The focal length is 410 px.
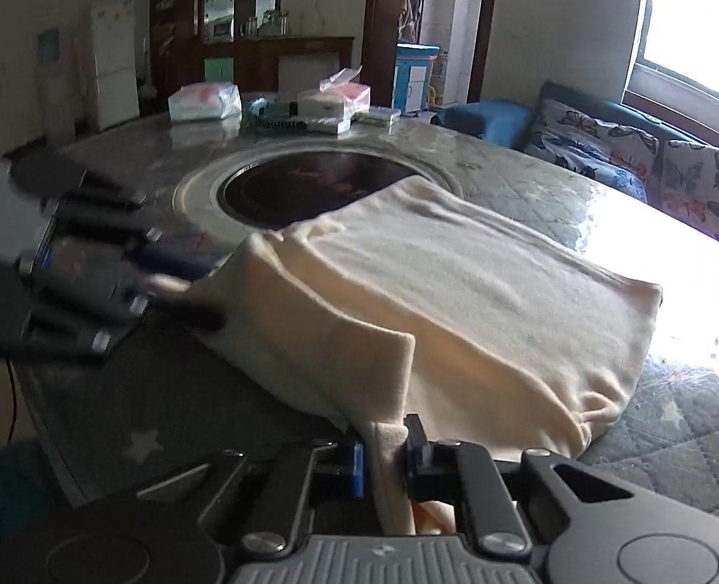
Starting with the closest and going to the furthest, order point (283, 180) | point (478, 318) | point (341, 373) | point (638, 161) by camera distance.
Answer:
point (341, 373), point (478, 318), point (283, 180), point (638, 161)

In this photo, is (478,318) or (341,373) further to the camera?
(478,318)

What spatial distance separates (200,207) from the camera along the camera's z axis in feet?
1.278

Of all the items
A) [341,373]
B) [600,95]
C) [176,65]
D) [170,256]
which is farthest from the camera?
[176,65]

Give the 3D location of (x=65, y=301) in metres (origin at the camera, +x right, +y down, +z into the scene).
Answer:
(-0.135, 0.001, 0.151)

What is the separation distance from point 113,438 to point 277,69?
9.448 feet

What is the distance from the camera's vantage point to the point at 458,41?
12.751 feet

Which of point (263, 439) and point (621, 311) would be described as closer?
point (263, 439)

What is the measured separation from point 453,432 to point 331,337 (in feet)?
0.259

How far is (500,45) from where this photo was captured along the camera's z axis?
1.857m

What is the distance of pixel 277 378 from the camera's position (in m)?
0.198

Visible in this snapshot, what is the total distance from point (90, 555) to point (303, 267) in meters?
0.228

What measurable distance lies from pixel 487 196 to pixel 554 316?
21.4 cm

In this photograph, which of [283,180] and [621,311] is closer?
[621,311]

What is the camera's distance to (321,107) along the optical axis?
62.4 centimetres

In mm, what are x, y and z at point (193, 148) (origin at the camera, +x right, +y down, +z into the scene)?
(-252, -220, 551)

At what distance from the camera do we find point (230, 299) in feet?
0.670

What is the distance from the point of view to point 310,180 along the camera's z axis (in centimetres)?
45.1

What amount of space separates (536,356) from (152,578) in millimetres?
236

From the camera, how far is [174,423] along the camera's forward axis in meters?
0.187

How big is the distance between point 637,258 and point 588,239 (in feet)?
0.199

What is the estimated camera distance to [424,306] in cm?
26.6

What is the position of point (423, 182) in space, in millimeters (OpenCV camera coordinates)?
(67, -117, 419)
